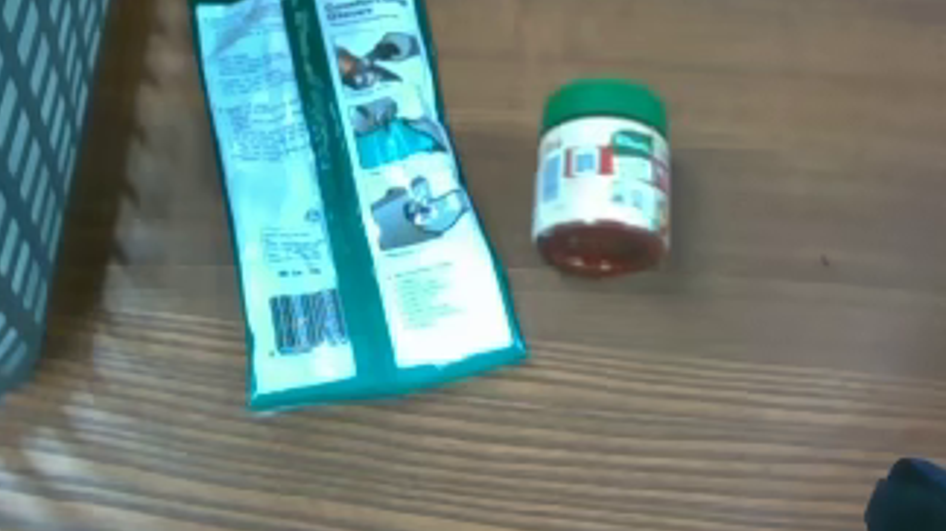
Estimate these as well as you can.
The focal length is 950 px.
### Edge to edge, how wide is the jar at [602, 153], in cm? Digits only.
6.3

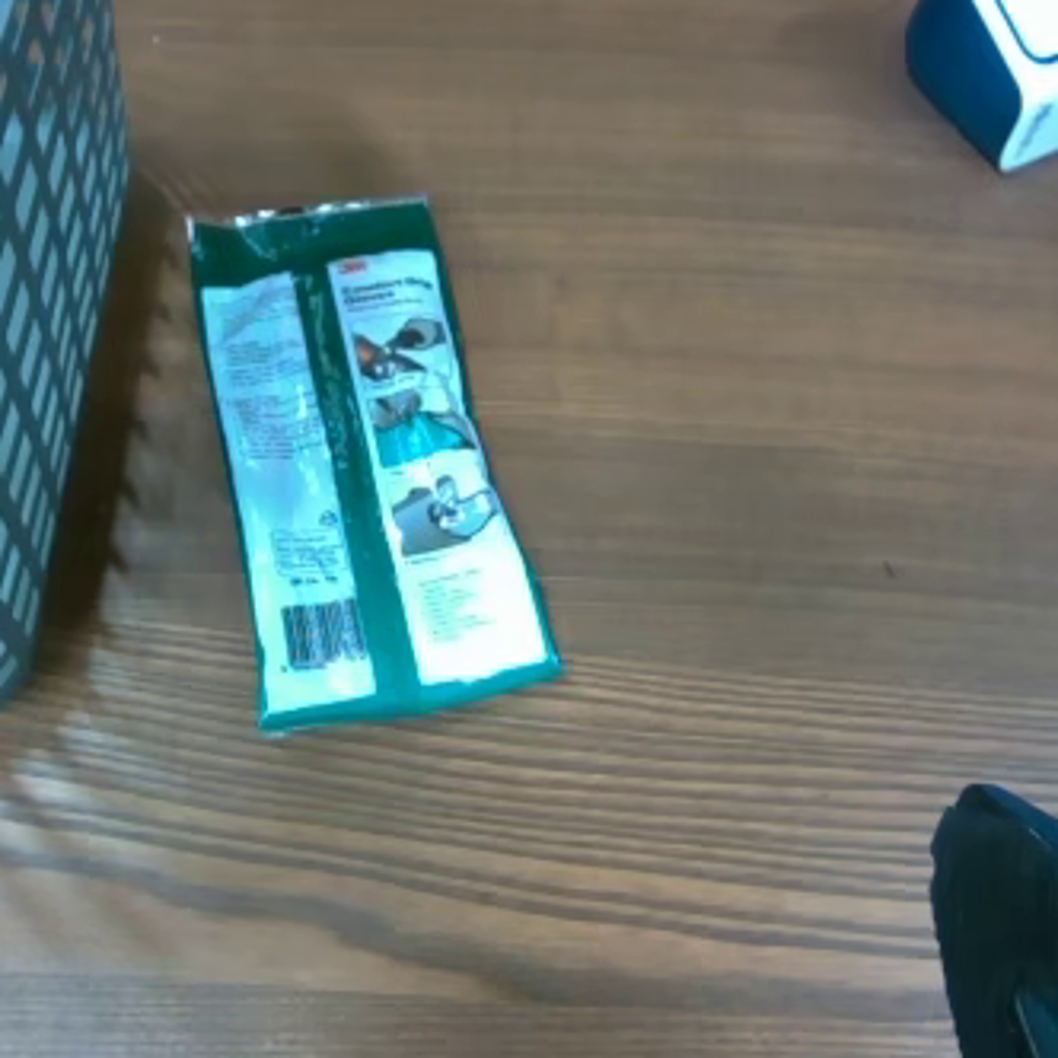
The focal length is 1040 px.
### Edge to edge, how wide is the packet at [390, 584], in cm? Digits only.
12.0

